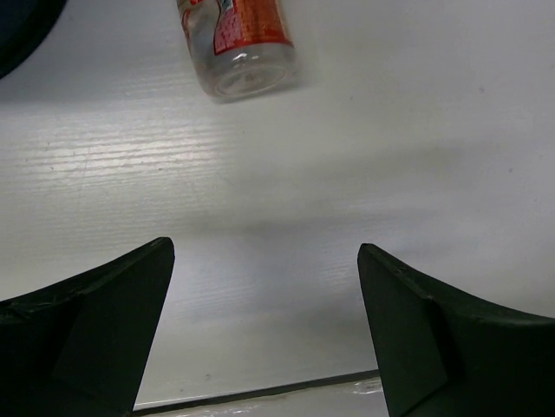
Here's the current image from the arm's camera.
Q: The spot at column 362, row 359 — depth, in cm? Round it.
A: The depth is 25 cm.
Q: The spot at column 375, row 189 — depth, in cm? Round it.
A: Close to 24 cm.
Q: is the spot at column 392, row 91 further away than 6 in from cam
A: yes
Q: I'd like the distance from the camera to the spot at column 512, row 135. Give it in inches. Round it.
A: Around 10 in.
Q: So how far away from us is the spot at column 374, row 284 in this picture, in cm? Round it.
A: That's 13 cm.
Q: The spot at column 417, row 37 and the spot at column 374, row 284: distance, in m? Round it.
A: Approximately 0.19 m.
